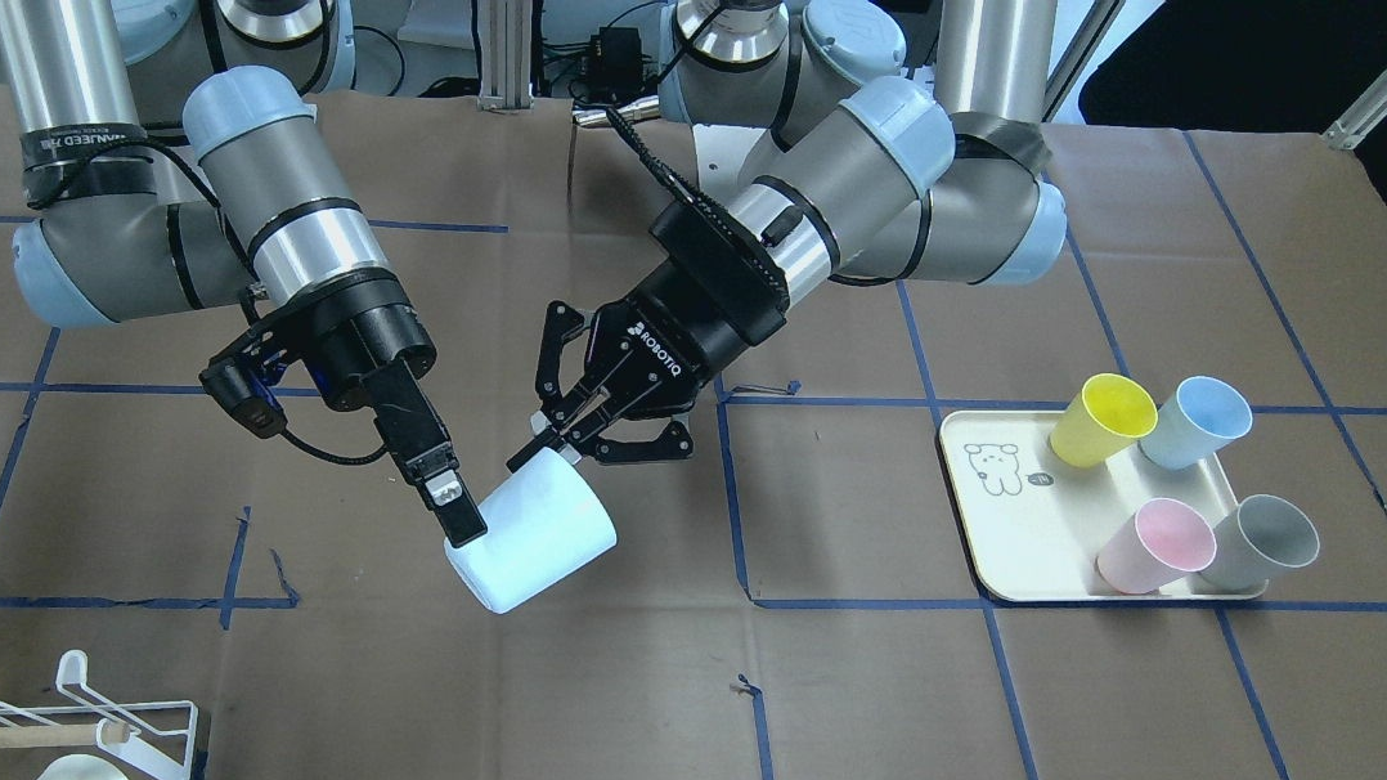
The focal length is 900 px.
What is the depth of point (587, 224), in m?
1.10
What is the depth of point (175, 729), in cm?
77.5
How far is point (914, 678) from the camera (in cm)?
83.5
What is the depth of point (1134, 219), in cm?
115.9
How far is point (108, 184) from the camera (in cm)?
60.0
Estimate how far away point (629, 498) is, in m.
0.92
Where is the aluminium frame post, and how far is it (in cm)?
(505, 26), 109.1 cm
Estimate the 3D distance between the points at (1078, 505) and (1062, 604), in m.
0.13
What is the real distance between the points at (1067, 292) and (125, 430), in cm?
109.4
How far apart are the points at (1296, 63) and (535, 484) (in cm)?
229.1
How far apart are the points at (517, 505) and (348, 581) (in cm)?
39.4
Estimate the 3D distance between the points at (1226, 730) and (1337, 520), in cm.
29.4
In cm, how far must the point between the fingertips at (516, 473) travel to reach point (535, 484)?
3.2
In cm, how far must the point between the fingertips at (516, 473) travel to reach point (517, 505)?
3.8
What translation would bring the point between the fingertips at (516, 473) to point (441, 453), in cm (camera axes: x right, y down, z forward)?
-3.5, -1.0, -8.1
